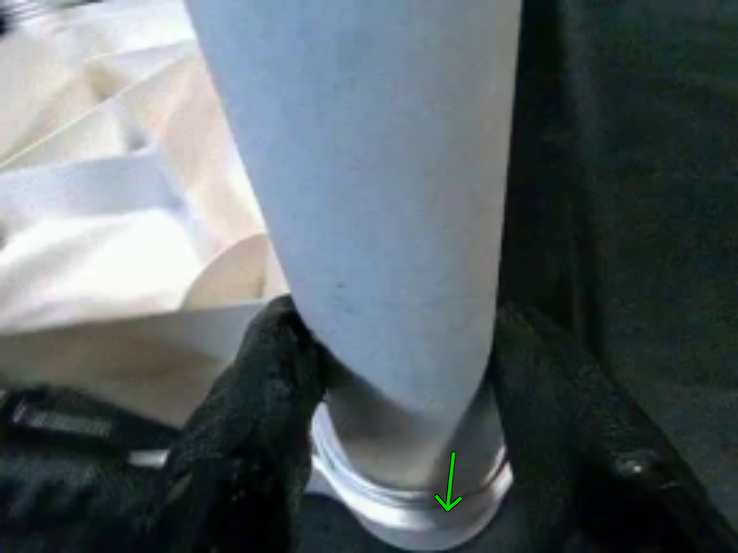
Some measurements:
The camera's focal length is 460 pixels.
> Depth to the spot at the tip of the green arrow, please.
About 117 mm.
